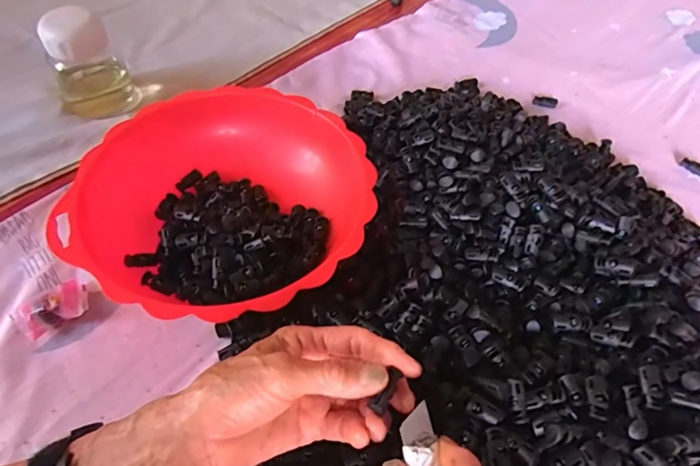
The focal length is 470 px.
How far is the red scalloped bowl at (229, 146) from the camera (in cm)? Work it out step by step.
Endpoints: (49, 213), (377, 213)
Real size ≈ 28.8 cm
Size in pixels = 377 - 49 = 328 px
Depth = focal length * real size / size in pixels = 470 * 28.8 / 328 = 41.3 cm
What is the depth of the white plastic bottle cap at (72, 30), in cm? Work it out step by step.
Endpoints: (37, 34), (107, 34)
Real size ≈ 7.2 cm
Size in pixels = 107 - 37 = 70 px
Depth = focal length * real size / size in pixels = 470 * 7.2 / 70 = 48.3 cm
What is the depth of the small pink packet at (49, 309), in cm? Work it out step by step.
Endpoints: (18, 327), (88, 289)
Real size ≈ 6.5 cm
Size in pixels = sqrt((88 - 18)^2 + (327 - 289)^2) = 80 px
Depth = focal length * real size / size in pixels = 470 * 6.5 / 80 = 38.2 cm
